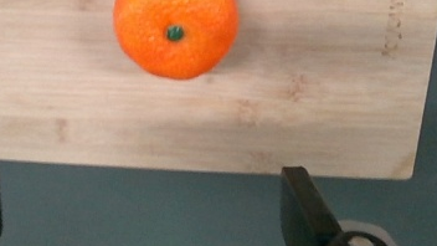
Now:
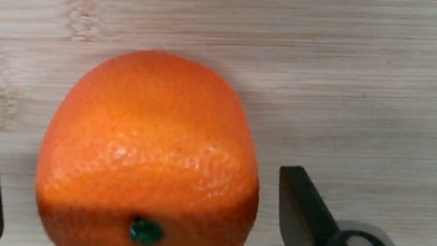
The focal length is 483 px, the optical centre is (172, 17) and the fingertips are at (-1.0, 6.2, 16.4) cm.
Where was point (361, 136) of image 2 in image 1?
[305, 11]
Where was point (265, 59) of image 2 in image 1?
out of view
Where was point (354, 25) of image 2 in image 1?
out of view
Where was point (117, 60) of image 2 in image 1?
out of view
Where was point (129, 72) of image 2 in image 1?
out of view
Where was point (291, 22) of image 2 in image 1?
out of view
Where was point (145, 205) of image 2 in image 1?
[175, 17]
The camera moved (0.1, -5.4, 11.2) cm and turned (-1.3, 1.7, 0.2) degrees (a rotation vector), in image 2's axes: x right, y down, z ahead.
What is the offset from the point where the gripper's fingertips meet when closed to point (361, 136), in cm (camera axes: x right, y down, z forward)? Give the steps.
Same point in image 1: (305, 11)
Lens distortion: small
With the camera's turn undone = (305, 11) rotated by (1.3, -1.7, -0.2) degrees = (290, 0)
Disparity in y = 0 - 136 = -136 px
Pixels from centre = 0 - 17 = -17 px
Depth = (focal length * move down - pixels from centre * move ahead) / disparity = (483 * (-5.4) - (-17) * 11.2) / (-136) = (-2608.2 - (-190.4)) / (-136) = -2417.8 / (-136) = 17.8 cm
Right of the camera = (x - centre x) * depth / focal length = (361 - 172) * 17.8 / 483 = 7.0 cm
Down from the camera = (y - centre y) * depth / focal length = (136 - 17) * 17.8 / 483 = 4.4 cm
From the fingertips = (right, down, depth) - fingertips = (7.0, 4.4, 17.8) - (-1.0, 6.2, 16.4) = (8.0, -1.8, 1.4) cm
Is that point where the fingertips would close? no
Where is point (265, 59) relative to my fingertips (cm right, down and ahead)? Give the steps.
Same point in image 1: out of view, so can't triangulate
Depth: about 16.8 cm
Right of the camera = (x - centre x) * depth / focal length = (265 - 172) * 16.8 / 483 = 3.2 cm
Down from the camera = (y - centre y) * depth / focal length = (59 - 17) * 16.8 / 483 = 1.5 cm
From the fingertips = (right, down, depth) - fingertips = (3.2, 1.5, 16.8) - (-1.0, 6.2, 16.4) = (4.2, -4.7, 0.4) cm
Is that point where the fingertips would close? no
